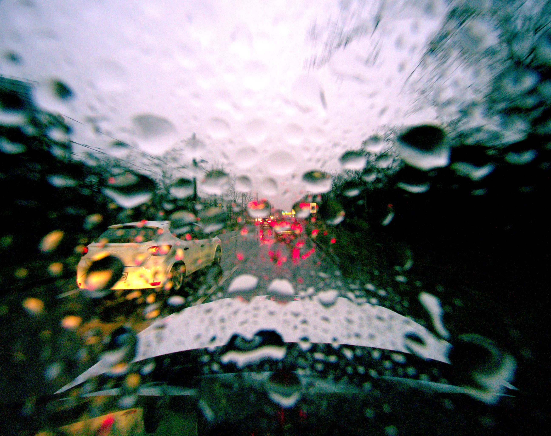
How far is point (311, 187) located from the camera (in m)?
36.0

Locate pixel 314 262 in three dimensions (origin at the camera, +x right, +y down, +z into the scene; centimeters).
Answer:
(611, 781, 3565)

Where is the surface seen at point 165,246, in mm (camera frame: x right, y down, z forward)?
(-2187, 565, 3969)

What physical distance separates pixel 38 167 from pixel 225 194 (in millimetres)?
20385

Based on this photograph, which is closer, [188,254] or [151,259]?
[151,259]

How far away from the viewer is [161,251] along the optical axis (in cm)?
375

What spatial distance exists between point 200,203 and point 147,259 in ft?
84.0

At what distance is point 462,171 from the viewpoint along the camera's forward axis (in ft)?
32.7

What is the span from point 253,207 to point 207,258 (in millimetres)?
46323

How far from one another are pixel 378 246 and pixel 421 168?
5.20 metres

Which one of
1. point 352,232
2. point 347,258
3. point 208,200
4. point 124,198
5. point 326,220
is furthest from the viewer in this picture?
point 326,220

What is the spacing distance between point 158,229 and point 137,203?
55.2 meters

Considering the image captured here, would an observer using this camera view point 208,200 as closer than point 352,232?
No

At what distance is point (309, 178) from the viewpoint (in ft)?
117

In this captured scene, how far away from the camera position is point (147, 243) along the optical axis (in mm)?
3568

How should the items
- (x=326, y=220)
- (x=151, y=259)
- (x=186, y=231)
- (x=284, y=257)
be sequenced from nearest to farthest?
(x=151, y=259), (x=186, y=231), (x=284, y=257), (x=326, y=220)

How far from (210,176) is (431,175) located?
19.7 m

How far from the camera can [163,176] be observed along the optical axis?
12589 mm

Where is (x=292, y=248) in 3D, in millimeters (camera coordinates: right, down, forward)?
(894, 2070, 13713)

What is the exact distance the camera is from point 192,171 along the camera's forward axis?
16636mm

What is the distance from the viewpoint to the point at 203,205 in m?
27.8

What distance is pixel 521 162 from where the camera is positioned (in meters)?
7.35

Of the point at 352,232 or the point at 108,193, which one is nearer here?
the point at 352,232
